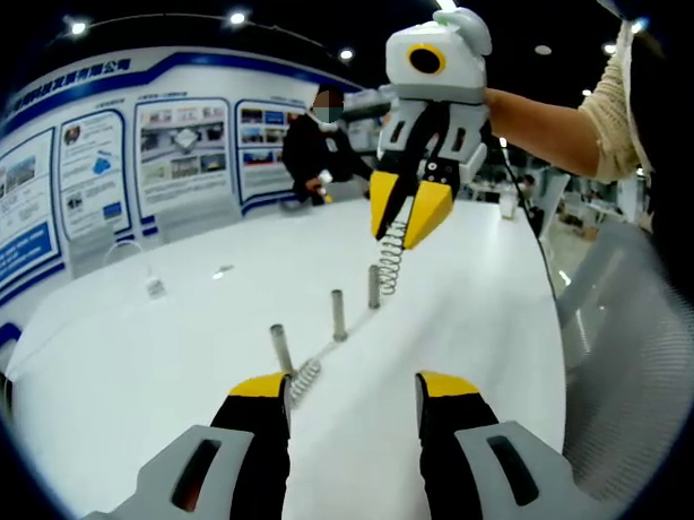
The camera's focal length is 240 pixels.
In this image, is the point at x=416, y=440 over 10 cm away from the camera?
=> yes
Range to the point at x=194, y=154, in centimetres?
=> 166.5
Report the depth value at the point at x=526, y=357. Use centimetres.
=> 18.6
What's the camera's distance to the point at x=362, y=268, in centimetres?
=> 44.8
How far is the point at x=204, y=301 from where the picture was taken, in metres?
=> 0.344
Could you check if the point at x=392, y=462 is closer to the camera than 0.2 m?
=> yes
